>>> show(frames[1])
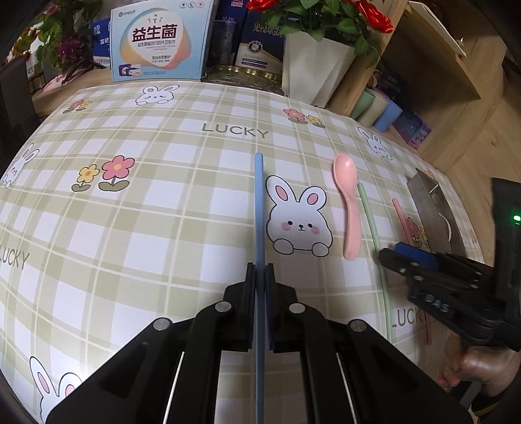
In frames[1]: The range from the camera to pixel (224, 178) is 8.1 in.
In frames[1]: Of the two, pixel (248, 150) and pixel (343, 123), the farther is pixel (343, 123).
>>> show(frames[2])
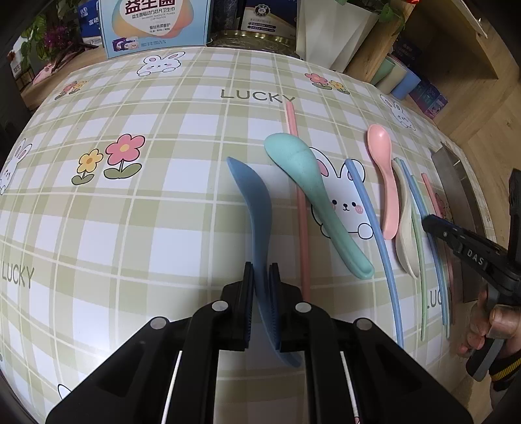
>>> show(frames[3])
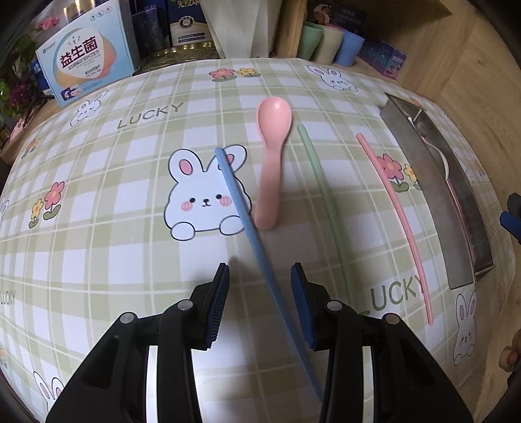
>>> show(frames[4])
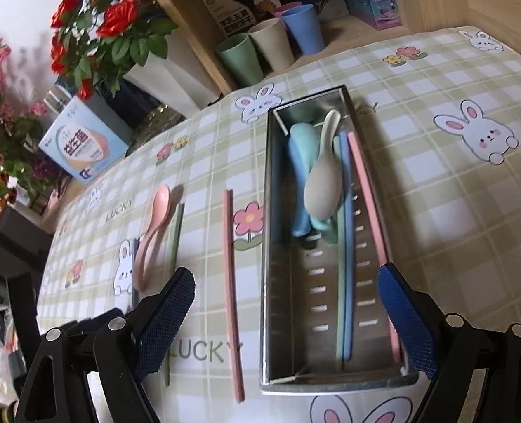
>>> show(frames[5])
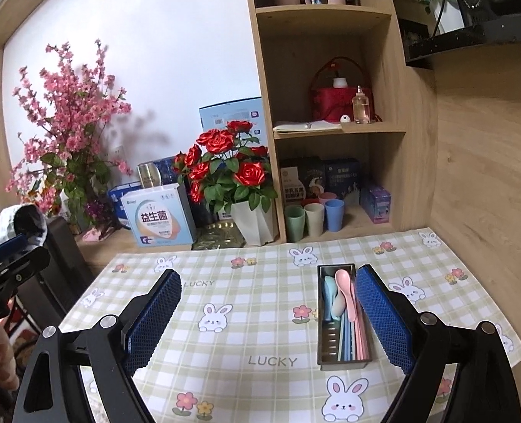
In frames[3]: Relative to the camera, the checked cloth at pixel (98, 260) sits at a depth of 4.9 in.
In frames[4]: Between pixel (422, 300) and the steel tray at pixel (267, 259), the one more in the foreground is pixel (422, 300).
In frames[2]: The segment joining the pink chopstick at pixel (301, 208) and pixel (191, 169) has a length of 3.7 in.
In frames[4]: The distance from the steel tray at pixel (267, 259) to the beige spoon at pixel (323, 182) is 3.1 in.
